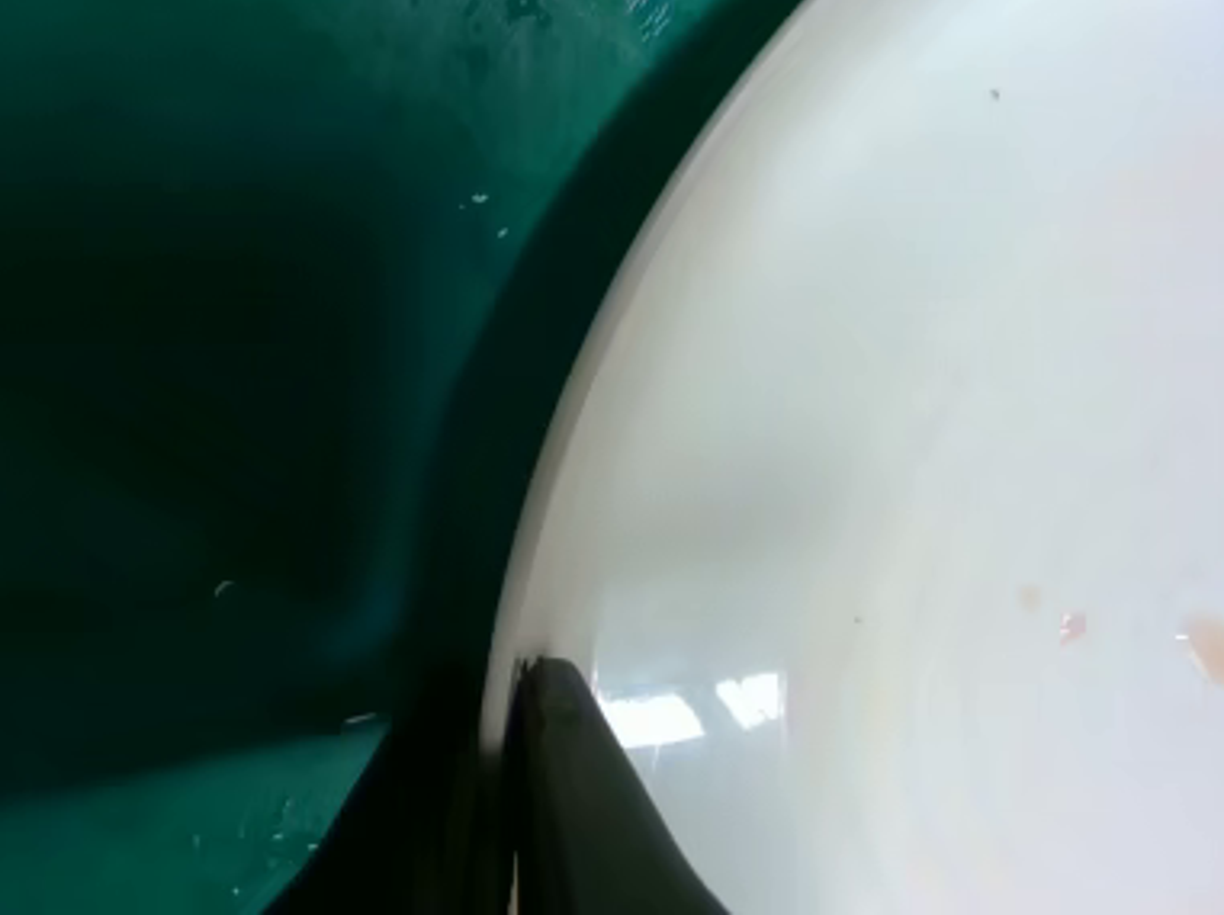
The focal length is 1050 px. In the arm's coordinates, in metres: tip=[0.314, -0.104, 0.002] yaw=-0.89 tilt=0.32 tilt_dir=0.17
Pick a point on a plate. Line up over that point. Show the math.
Plate: at (1013, 566)
Going straight down, the gripper lands at: (478, 671)
Gap right in the image ≈ 0.055 m
Gap up in the image ≈ 0.008 m
Image right, in the arm's axes = (cos(yaw), sin(yaw)) = (cos(-0.89), sin(-0.89)) = (0.629, -0.777)
Image up, in the arm's axes = (-sin(yaw), cos(yaw)) = (0.777, 0.629)
Move = gap right × image right + gap up × image up = 0.055 × (0.629, -0.777) + 0.008 × (0.777, 0.629) = (0.041, -0.038) m
Target = tip + move = (0.314, -0.104) + (0.041, -0.038) = (0.355, -0.142) m
Length of the move = √(0.041² + (-0.038)²) = 0.056 m
Lined up to begin with (within 0.02 m)? 0.056 ≥ 0.02, so no
